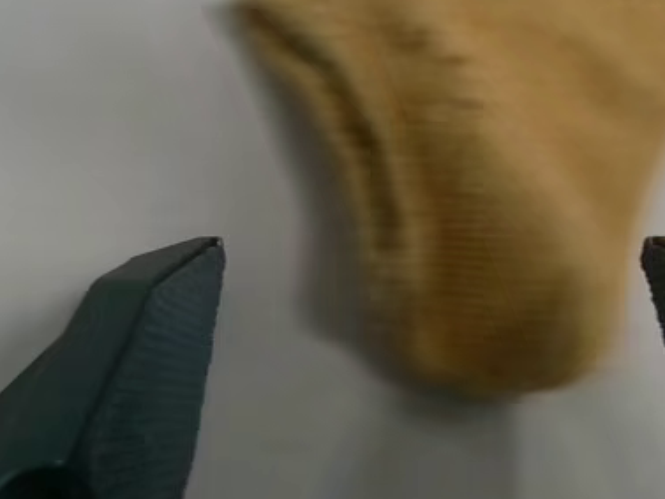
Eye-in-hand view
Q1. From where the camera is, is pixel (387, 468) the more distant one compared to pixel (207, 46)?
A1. no

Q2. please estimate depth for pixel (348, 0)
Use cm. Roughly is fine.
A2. 13 cm

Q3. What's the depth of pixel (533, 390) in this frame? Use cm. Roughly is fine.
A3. 11 cm

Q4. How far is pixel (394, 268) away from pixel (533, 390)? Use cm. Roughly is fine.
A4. 3 cm

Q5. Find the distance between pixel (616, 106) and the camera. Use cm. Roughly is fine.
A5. 16 cm

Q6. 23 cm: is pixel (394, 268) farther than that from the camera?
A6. no

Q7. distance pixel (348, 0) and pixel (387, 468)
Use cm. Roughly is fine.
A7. 8 cm

